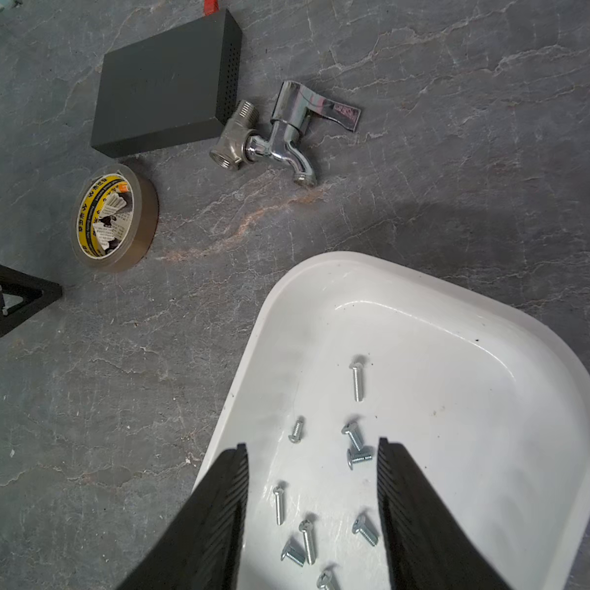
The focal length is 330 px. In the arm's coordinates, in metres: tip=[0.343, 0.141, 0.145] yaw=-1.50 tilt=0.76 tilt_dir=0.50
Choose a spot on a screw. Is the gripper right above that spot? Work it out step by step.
Screw: pixel (304, 525)
Where the gripper would land: (387, 411)
Error right in the picture ≈ -0.058 m
Error up in the picture ≈ -0.071 m
Picture right, in the arm's axes = (cos(yaw), sin(yaw)) = (cos(-1.50), sin(-1.50)) = (0.071, -0.997)
Picture up, in the arm's axes = (-sin(yaw), cos(yaw)) = (0.997, 0.071)
Move = error right × picture right + error up × picture up = -0.058 × (0.071, -0.997) + (-0.071) × (0.997, 0.071) = (-0.075, 0.053) m
Target = tip + move = (0.343, 0.141) + (-0.075, 0.053) = (0.268, 0.194) m
Distance to move = √((-0.075)² + 0.053²) = 0.092 m
Lined up (within 0.02 m)? 0.092 ≥ 0.02, so no
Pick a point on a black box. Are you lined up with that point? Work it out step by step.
Black box: pixel (166, 99)
Where the gripper would land: (387, 411)
Error right in the picture ≈ -0.191 m
Error up in the picture ≈ 0.253 m
Picture right, in the arm's axes = (cos(yaw), sin(yaw)) = (cos(-1.50), sin(-1.50)) = (0.071, -0.997)
Picture up, in the arm's axes = (-sin(yaw), cos(yaw)) = (0.997, 0.071)
Move = error right × picture right + error up × picture up = -0.191 × (0.071, -0.997) + 0.253 × (0.997, 0.071) = (0.239, 0.208) m
Target = tip + move = (0.343, 0.141) + (0.239, 0.208) = (0.582, 0.349) m
Distance to move = √(0.239² + 0.208²) = 0.317 m
Lined up (within 0.02 m)? 0.317 ≥ 0.02, so no
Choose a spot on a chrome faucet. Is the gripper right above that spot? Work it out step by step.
Chrome faucet: pixel (242, 146)
Where the gripper would land: (387, 411)
Error right in the picture ≈ -0.105 m
Error up in the picture ≈ 0.188 m
Picture right, in the arm's axes = (cos(yaw), sin(yaw)) = (cos(-1.50), sin(-1.50)) = (0.071, -0.997)
Picture up, in the arm's axes = (-sin(yaw), cos(yaw)) = (0.997, 0.071)
Move = error right × picture right + error up × picture up = -0.105 × (0.071, -0.997) + 0.188 × (0.997, 0.071) = (0.180, 0.118) m
Target = tip + move = (0.343, 0.141) + (0.180, 0.118) = (0.523, 0.259) m
Distance to move = √(0.180² + 0.118²) = 0.215 m
Lined up (within 0.02 m)? 0.215 ≥ 0.02, so no
